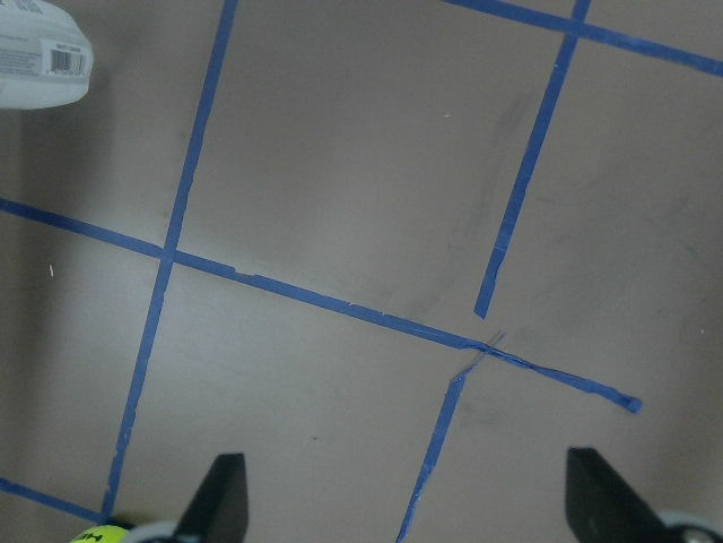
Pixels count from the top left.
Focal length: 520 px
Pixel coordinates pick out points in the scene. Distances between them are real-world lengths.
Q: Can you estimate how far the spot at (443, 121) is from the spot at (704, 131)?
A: 18.2 cm
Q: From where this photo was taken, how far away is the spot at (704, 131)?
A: 36.6 cm
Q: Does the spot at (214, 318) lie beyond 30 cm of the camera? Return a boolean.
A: true
